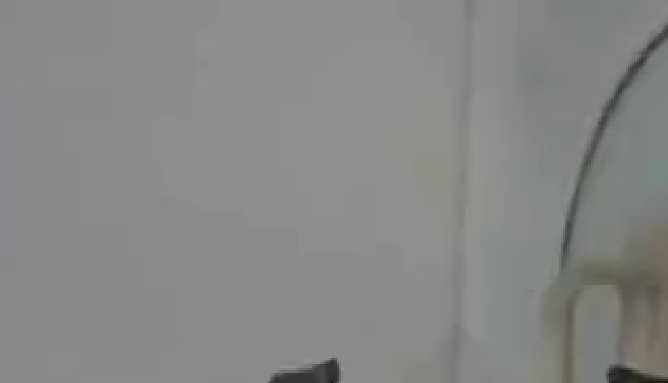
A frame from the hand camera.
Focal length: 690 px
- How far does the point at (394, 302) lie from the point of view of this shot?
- 0.650 meters.
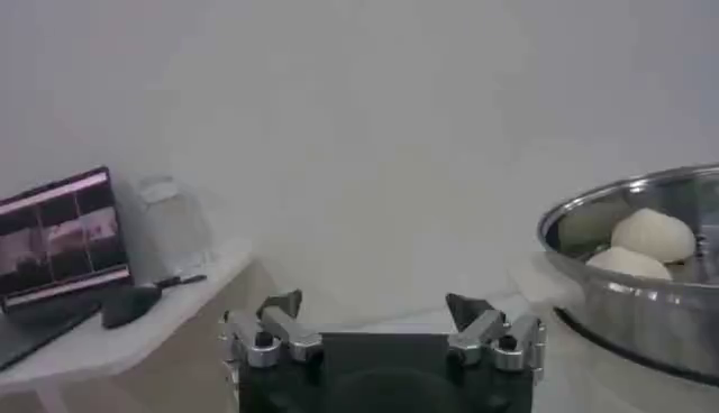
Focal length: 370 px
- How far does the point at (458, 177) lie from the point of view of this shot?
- 0.675 meters.
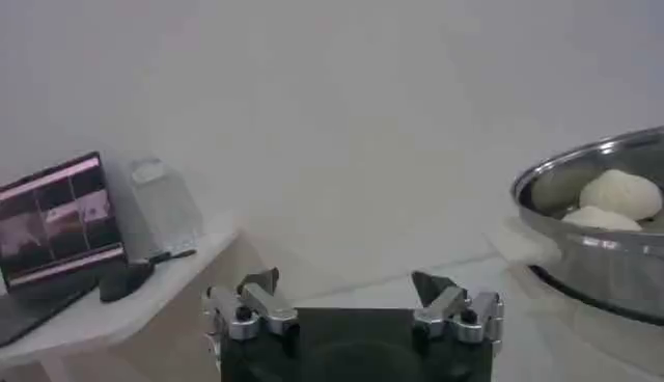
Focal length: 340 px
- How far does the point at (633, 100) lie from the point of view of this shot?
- 0.569 meters.
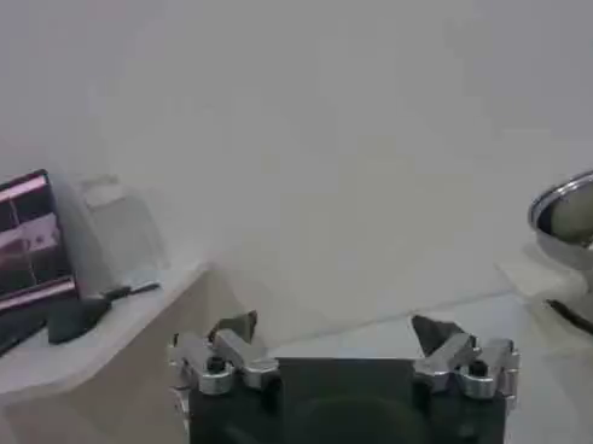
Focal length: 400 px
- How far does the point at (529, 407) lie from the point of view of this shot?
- 0.434 meters.
